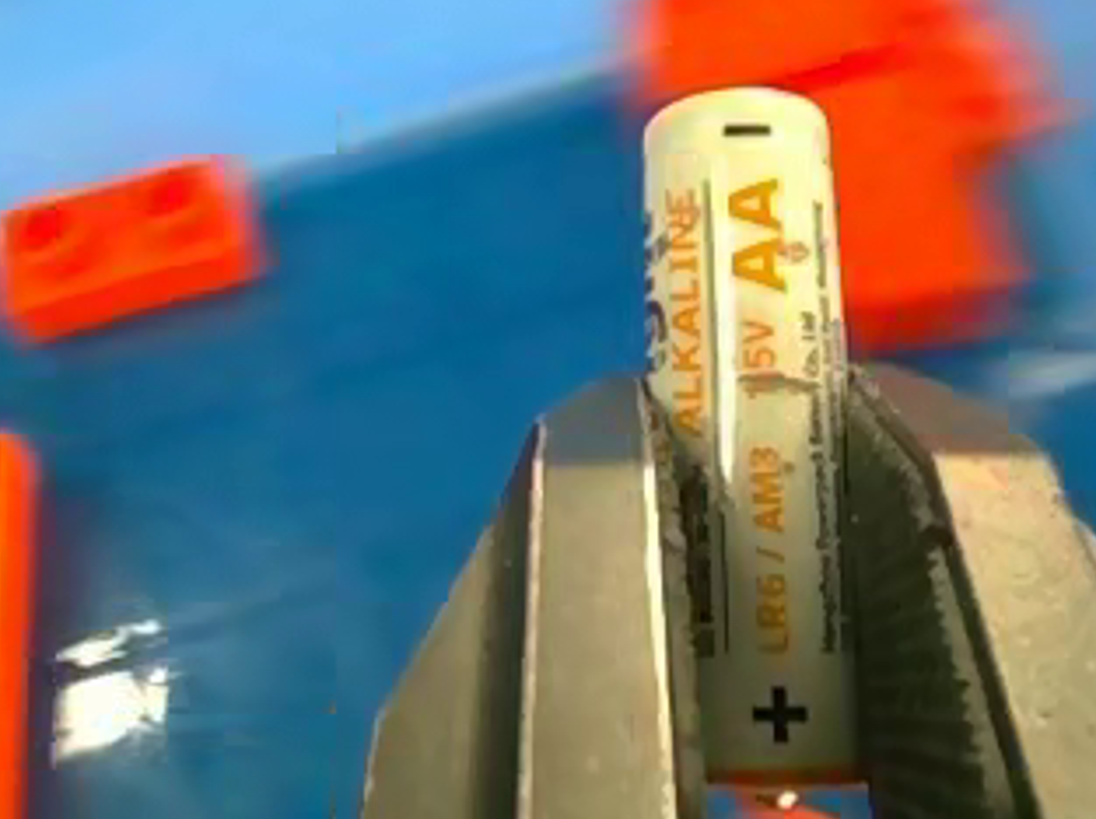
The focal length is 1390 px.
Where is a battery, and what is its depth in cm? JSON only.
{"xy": [744, 253], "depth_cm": 9.7}
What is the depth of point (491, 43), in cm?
18.5
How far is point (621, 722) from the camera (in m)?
0.063
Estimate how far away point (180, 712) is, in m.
0.152
